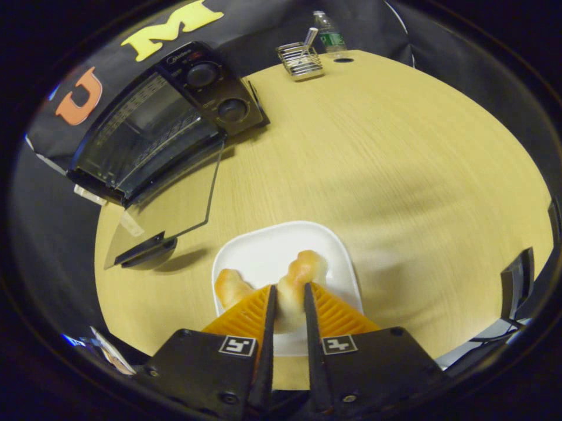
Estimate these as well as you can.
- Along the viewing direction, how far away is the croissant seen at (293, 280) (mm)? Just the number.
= 141
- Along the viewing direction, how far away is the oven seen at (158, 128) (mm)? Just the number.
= 345
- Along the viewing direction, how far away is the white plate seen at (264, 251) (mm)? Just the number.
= 184
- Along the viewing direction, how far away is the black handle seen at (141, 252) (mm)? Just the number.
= 168
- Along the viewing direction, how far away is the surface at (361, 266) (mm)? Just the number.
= 146
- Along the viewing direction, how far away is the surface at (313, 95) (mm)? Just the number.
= 272
